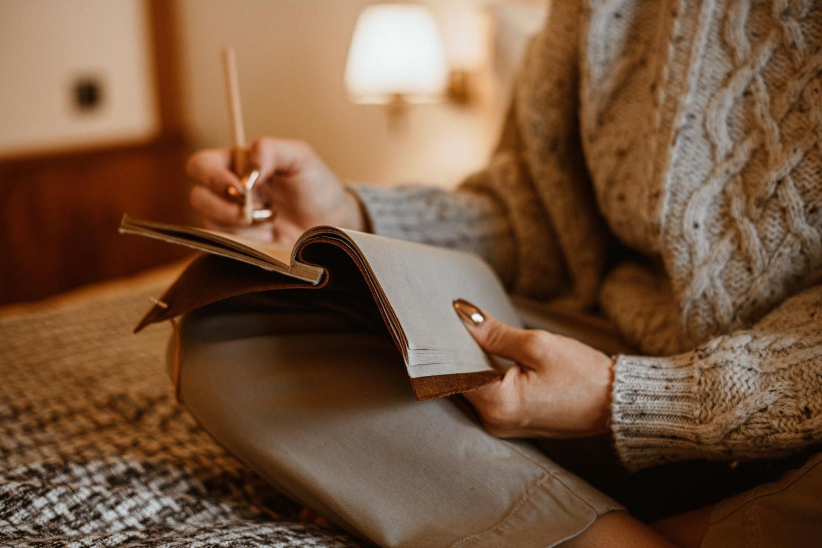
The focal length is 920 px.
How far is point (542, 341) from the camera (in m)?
0.617
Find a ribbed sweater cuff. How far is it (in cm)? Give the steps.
Pixel: (654, 409)
Edge pixels: (651, 465), (657, 357)
Apparent size = sqrt((657 - 651)^2 + (465 - 357)^2) = 108 px
Physical size: about 7.3 cm
Distance = focal length * physical size / apparent size = 920 * 7.3 / 108 = 62.2 cm
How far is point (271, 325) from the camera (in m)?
0.663
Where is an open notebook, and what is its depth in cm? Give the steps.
Pixel: (350, 291)
Edge pixels: (120, 229), (518, 324)
Apparent size = sqrt((518 - 120)^2 + (324 - 229)^2) = 409 px
Physical size: about 26.7 cm
Distance = focal length * physical size / apparent size = 920 * 26.7 / 409 = 60.1 cm
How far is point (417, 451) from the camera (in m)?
0.601
